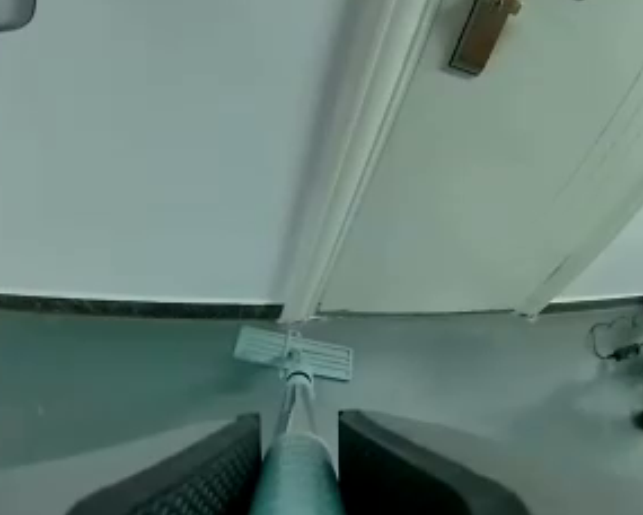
quick check: pixel column 66, row 80 or pixel column 213, row 159 closer to cam?
1: pixel column 213, row 159 2: pixel column 66, row 80
2
Is the distance from the camera to pixel column 407, row 21 greater than the distance to pixel column 569, row 297?
1: No 2: Yes
1
Which one is more in the foreground, pixel column 256, row 195 or pixel column 253, row 32?
1: pixel column 253, row 32 2: pixel column 256, row 195
1
Tell me how far into the scene pixel column 398, row 335 sits, measured from the camera.
1: 1252 millimetres 2: 156 millimetres 3: 312 millimetres 4: 625 millimetres
1
